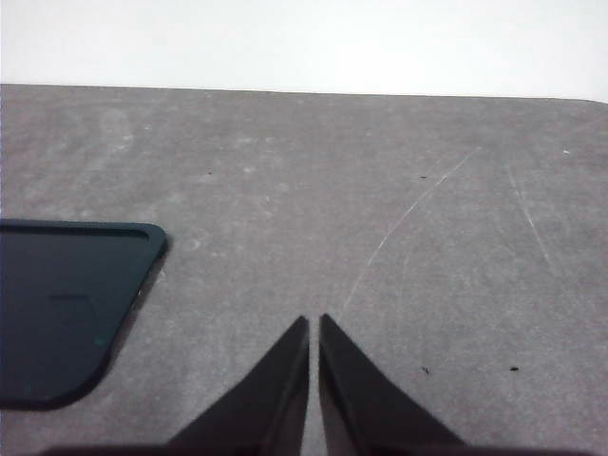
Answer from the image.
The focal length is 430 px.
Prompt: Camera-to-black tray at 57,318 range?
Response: 26.8 cm.

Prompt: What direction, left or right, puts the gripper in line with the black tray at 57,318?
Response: Left.

